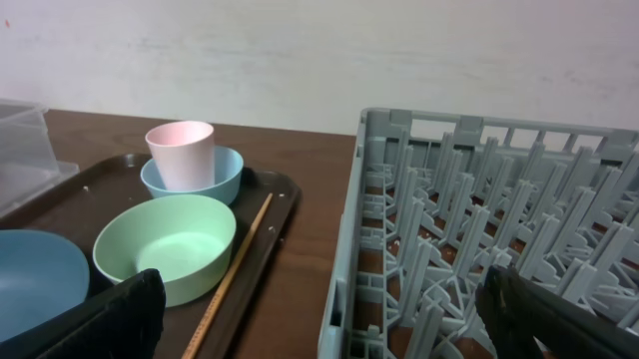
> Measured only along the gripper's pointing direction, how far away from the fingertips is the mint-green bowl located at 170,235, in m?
0.210 m
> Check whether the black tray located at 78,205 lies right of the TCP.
nope
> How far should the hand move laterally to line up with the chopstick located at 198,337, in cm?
left 9.2 cm
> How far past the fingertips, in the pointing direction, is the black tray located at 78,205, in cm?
27.1 cm
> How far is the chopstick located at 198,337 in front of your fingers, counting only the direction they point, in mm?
103 mm
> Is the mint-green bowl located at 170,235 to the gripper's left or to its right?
left
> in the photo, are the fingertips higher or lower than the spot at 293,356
higher
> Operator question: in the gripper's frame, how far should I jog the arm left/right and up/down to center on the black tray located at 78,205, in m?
left 0.295 m and down 0.124 m
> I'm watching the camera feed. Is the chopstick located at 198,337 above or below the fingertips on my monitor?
below
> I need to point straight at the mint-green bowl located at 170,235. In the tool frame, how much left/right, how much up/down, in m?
left 0.155 m and down 0.125 m
